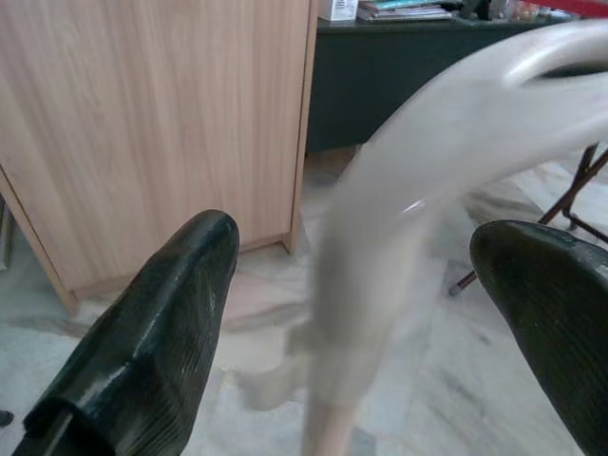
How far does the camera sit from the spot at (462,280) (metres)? 1.014 metres or so.
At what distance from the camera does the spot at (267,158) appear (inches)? About 33.5 inches.
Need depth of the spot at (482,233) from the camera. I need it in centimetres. Roughly 10.1 centimetres from the viewpoint.
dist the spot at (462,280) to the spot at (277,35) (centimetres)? My estimate is 75.1 centimetres.
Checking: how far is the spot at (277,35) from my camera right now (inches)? 27.3 inches.
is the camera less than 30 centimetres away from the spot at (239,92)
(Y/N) N
